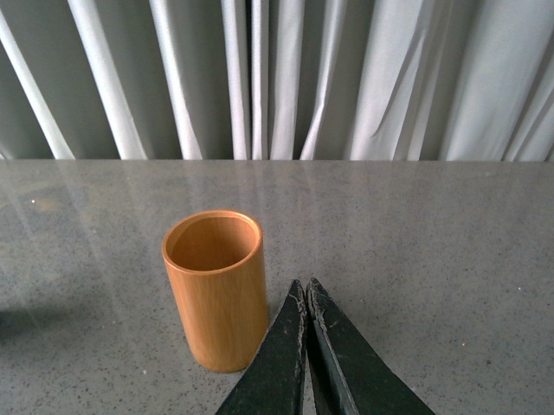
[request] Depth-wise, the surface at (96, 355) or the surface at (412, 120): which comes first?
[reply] surface at (96, 355)
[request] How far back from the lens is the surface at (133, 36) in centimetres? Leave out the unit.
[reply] 57.7
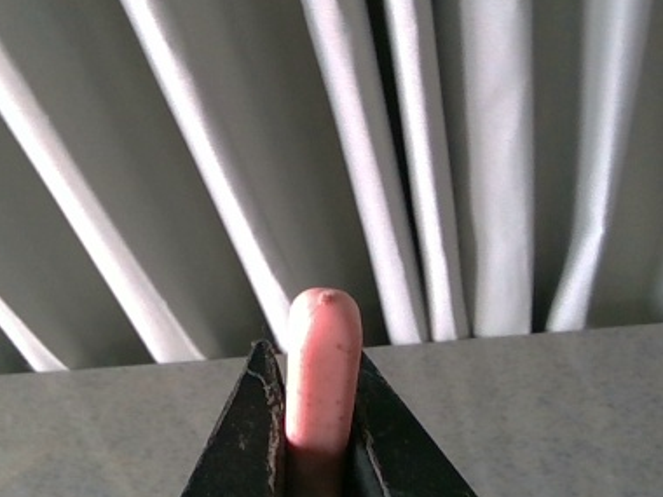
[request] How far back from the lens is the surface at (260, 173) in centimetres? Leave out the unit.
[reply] 51.0
